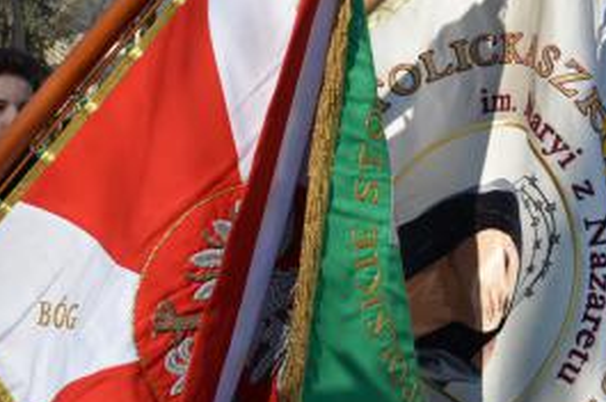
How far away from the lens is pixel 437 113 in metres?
3.53

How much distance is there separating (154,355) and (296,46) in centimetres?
73

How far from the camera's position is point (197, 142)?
2775mm

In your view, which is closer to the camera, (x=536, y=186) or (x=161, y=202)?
(x=161, y=202)

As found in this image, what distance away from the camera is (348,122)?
274 centimetres

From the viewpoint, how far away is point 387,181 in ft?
9.17

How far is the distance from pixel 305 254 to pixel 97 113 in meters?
0.55

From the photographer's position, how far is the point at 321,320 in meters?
2.65

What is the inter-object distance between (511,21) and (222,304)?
145 cm

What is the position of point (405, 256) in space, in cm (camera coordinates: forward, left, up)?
(351, -29, -16)

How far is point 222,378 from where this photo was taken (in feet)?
8.31

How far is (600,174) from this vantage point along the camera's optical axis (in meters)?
3.59

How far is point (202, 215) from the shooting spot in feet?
9.08

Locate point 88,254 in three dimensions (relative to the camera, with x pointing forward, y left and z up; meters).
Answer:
(2.78, 0.46, -0.11)

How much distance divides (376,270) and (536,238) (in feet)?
3.11

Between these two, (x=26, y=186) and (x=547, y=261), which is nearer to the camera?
(x=26, y=186)

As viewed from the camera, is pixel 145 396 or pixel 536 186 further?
pixel 536 186

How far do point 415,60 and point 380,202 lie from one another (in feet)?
2.86

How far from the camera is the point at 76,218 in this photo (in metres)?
2.77

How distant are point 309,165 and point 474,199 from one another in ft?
3.12

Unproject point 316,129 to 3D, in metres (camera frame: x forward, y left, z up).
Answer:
(2.67, -0.03, 0.15)
